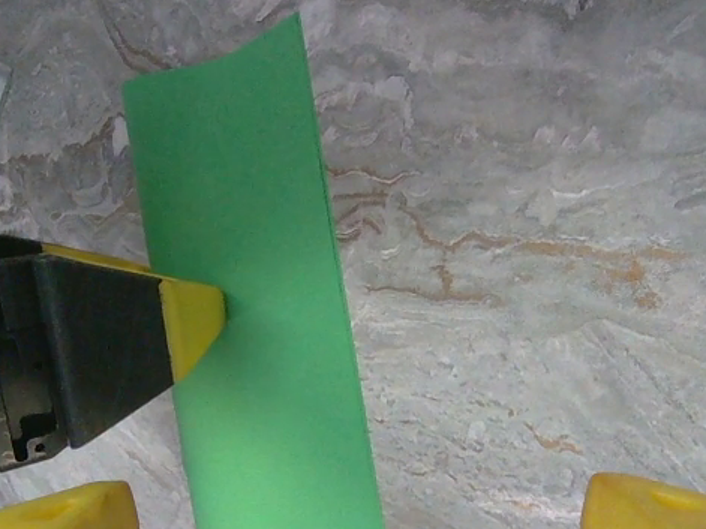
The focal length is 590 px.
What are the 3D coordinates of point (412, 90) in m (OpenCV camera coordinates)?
(0.017, -0.050, 0.172)

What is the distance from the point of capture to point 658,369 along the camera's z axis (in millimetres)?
133

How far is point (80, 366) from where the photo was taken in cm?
17.6

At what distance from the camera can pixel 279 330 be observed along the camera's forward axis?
0.216 metres

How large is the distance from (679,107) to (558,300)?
0.169 feet

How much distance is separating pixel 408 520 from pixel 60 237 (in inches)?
10.49

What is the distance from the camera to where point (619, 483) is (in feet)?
0.274

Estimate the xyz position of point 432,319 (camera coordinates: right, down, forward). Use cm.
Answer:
(2.4, 1.7, 17.4)

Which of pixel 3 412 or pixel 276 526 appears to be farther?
pixel 276 526

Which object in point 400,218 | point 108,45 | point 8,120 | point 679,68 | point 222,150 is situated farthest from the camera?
point 8,120

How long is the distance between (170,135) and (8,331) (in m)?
0.115

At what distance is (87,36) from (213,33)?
0.354ft

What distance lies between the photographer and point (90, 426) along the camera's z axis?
17.8cm

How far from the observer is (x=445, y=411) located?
0.571ft

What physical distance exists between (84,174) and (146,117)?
73 millimetres

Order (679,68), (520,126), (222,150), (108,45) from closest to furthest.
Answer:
1. (679,68)
2. (520,126)
3. (222,150)
4. (108,45)

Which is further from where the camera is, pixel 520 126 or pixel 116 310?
pixel 116 310

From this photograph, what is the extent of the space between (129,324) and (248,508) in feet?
0.350

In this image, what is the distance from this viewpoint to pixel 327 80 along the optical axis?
0.193m

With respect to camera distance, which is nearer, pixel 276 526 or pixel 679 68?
pixel 679 68

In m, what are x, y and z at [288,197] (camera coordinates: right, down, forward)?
(-0.023, -0.024, 0.209)

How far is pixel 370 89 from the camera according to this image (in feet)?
0.596

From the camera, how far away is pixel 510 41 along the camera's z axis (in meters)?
0.150
